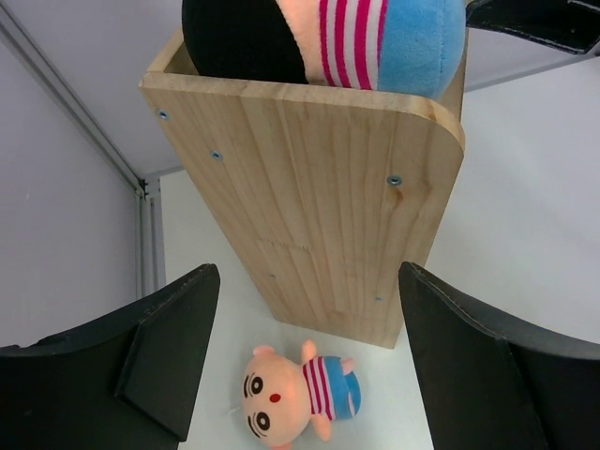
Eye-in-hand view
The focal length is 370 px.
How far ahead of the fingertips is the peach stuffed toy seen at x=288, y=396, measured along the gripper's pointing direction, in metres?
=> 0.057
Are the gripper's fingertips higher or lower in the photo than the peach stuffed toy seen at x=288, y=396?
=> higher
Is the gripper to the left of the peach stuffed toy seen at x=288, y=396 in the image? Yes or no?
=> no
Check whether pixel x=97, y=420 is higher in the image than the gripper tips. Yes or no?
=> no
